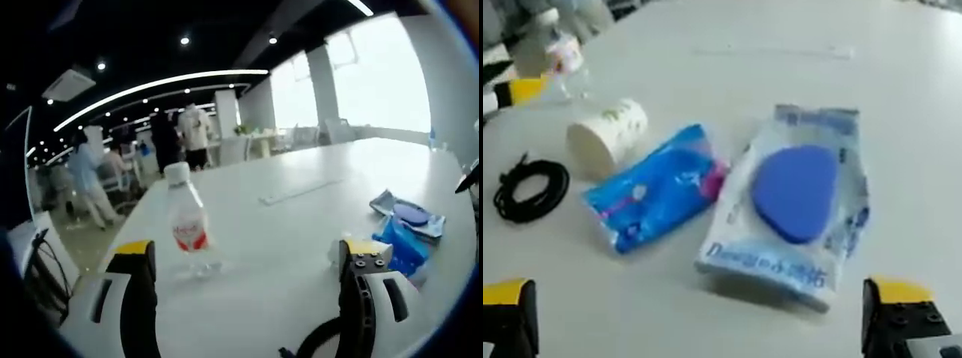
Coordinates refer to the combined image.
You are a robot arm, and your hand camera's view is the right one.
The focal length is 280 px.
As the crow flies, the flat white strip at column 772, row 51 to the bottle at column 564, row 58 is 365 mm.
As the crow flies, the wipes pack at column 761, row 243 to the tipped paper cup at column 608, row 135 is 183 mm.
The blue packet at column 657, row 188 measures 67 mm across.
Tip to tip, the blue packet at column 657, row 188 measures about 120 mm.
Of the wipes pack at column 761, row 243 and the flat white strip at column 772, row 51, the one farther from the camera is the flat white strip.
